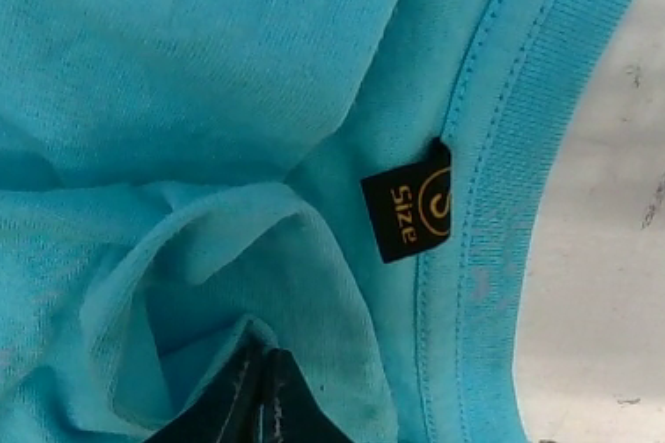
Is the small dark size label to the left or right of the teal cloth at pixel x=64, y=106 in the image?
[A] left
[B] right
B
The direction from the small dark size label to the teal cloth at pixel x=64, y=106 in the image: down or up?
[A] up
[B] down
A
